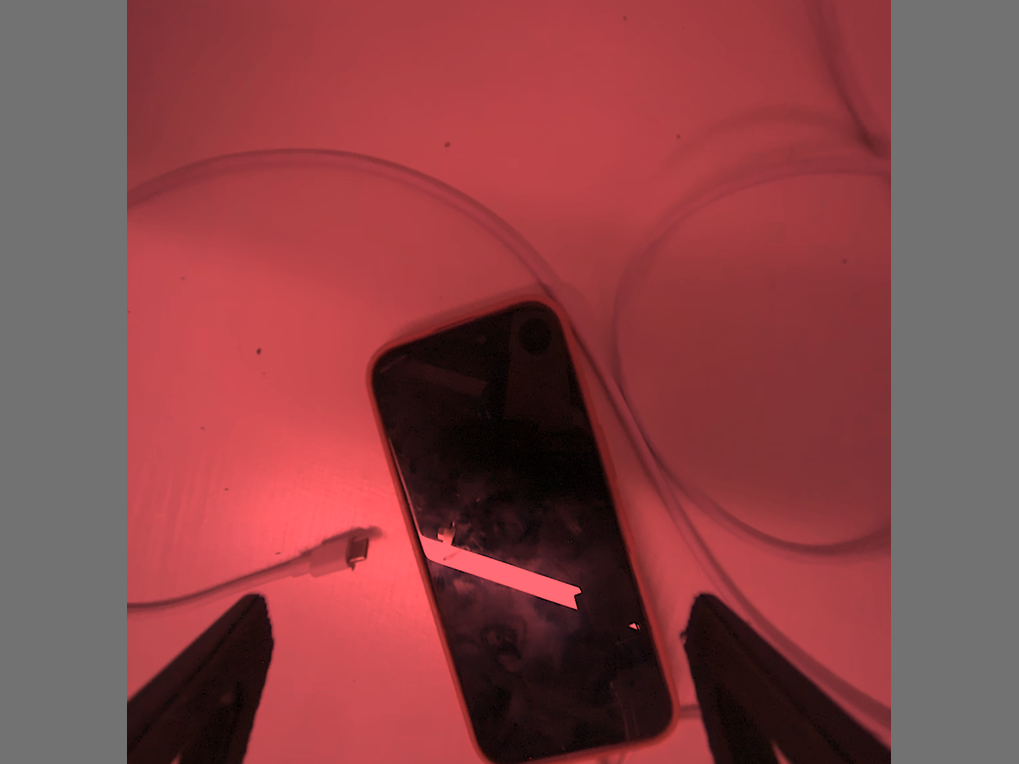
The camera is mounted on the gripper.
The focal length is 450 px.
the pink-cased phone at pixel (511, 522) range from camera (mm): 159
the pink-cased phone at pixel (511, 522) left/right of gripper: right
